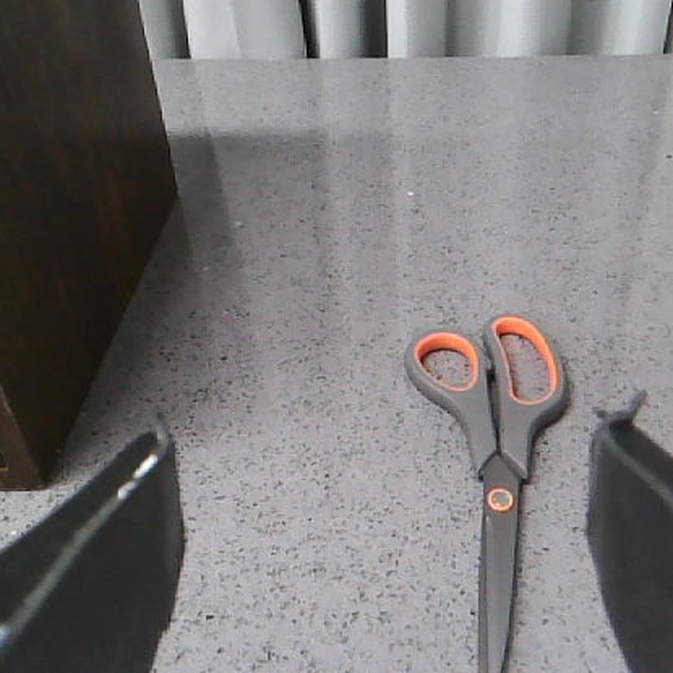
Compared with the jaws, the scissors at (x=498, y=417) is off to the right.
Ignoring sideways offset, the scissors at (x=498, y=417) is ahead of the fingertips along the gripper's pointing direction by 8.6 inches.
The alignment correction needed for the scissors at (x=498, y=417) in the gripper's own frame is 2.2 inches to the right and 4.8 inches down.
